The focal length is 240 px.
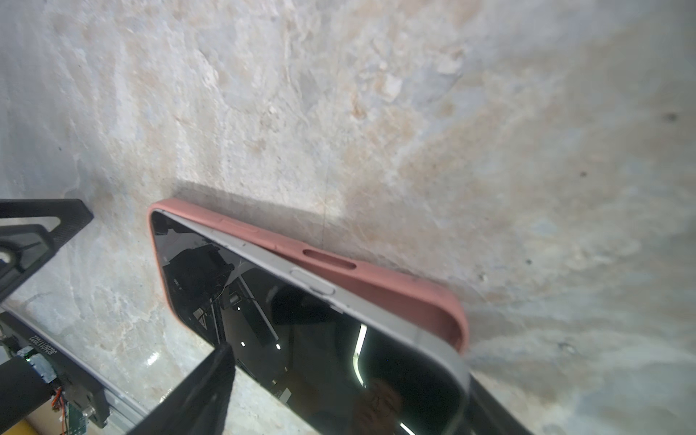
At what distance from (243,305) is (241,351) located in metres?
0.025

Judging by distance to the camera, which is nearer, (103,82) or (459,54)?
(459,54)

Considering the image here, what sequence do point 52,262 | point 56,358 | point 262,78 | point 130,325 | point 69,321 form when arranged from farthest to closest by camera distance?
point 56,358 > point 69,321 > point 52,262 > point 130,325 > point 262,78

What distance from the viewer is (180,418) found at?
0.205 feet

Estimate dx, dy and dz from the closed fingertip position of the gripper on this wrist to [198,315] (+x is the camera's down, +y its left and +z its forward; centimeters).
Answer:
(-0.6, 6.2, 2.4)

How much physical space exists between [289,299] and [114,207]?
142 mm

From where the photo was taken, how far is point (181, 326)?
16.7 centimetres

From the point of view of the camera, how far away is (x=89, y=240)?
0.178m

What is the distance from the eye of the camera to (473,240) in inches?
3.17

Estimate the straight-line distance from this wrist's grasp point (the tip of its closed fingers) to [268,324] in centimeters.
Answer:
2.6

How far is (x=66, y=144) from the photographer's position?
0.497 feet

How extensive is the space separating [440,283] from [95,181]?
0.660 feet

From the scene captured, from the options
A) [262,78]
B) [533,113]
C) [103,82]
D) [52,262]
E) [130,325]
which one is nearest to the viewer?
[533,113]

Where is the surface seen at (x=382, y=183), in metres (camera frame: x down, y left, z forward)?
(-0.011, -0.018, 0.086)

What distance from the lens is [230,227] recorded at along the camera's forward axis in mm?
104

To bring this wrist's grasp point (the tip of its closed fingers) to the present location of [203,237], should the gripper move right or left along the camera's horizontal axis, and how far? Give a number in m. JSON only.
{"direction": "left", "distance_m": 0.051}

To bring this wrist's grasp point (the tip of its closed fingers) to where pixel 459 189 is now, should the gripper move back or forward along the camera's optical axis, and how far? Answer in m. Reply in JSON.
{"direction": "back", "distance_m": 0.017}

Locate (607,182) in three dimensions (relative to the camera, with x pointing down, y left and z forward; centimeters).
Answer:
(-0.9, -7.3, 6.4)

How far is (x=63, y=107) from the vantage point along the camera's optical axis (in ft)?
0.463

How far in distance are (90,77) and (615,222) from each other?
0.718ft

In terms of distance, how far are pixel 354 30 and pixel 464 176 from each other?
0.178ft

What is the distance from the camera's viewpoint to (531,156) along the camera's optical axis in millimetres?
68

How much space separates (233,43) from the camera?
91 mm

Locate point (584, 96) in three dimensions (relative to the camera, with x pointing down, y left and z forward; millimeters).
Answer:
(-28, -63, 61)

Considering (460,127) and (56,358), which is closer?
(460,127)

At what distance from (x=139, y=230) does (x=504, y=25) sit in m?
0.191

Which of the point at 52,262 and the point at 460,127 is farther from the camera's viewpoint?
the point at 52,262
